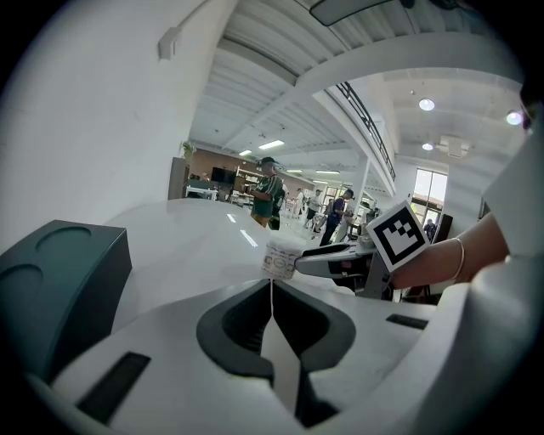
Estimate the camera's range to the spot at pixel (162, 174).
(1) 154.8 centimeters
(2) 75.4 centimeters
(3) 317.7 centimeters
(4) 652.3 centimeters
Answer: (2)
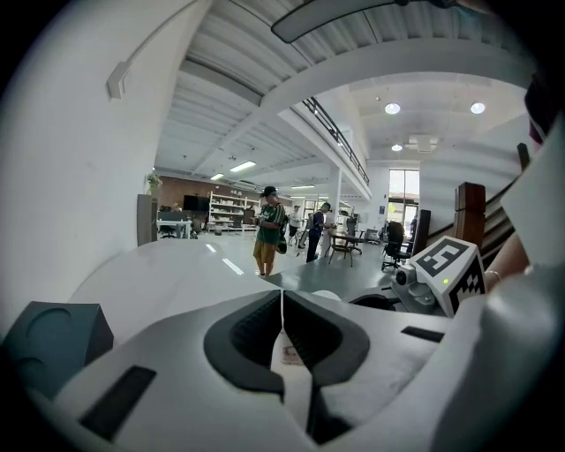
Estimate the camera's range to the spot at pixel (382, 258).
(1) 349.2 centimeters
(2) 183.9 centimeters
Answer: (1)
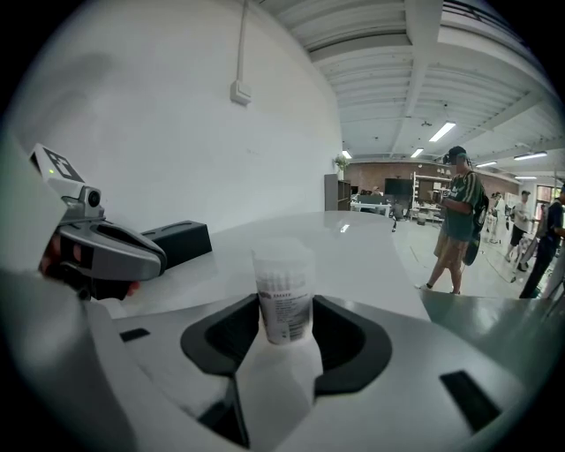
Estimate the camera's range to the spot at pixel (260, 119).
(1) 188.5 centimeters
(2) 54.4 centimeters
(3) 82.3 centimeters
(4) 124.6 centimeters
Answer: (2)
